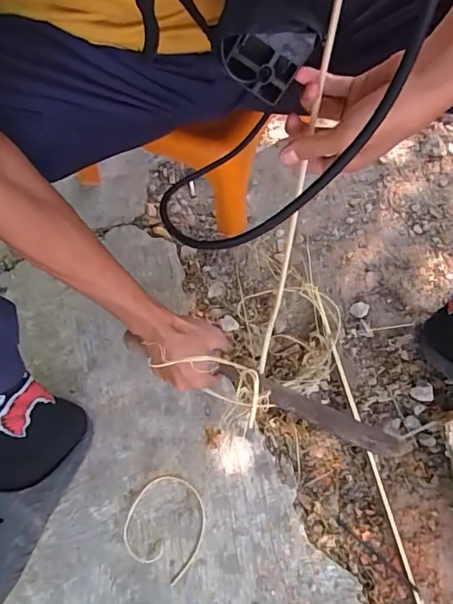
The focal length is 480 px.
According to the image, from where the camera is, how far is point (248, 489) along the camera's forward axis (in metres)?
0.687

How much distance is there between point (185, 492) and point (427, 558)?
1.141 ft

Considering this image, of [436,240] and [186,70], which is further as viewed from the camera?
[436,240]

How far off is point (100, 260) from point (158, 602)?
0.473 m

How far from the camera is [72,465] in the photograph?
26.84 inches

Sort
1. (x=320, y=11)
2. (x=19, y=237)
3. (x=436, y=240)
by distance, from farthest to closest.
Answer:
(x=436, y=240)
(x=19, y=237)
(x=320, y=11)

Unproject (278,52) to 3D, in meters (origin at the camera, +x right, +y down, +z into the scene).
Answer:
(0.041, -0.194, 0.373)

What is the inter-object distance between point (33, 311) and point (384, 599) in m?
0.671

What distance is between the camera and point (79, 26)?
0.485 meters

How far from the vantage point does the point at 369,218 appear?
2.796 feet

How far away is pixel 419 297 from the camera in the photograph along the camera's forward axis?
786 millimetres

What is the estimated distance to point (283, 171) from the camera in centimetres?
89.4

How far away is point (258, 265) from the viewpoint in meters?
0.834

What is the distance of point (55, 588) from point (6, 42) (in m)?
0.670

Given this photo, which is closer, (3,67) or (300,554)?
(3,67)

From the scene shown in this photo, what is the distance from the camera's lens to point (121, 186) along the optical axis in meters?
0.874

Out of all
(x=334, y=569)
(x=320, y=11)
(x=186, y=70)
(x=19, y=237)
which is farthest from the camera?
(x=334, y=569)

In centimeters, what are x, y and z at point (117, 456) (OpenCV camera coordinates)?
(-16.1, 22.9, 70.9)

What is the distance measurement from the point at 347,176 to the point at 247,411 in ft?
1.557

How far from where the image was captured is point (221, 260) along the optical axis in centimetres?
83.8

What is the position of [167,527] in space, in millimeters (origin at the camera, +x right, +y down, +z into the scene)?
(-84, 318, 675)

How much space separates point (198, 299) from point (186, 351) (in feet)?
0.687

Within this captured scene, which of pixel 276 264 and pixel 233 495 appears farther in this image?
pixel 276 264
